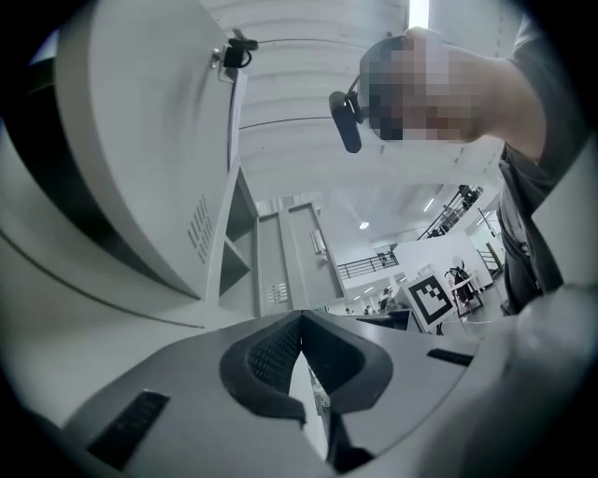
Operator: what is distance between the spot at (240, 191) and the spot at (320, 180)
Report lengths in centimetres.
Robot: 143.1 cm.
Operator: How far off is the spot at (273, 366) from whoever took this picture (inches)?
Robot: 2.8 in.
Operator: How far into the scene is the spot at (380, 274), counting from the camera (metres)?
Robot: 6.171 m.
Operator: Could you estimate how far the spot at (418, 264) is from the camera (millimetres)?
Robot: 5281 mm.
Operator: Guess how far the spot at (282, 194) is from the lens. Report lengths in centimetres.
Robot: 158.5 cm.
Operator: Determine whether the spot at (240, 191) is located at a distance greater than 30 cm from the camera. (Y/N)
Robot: Y.
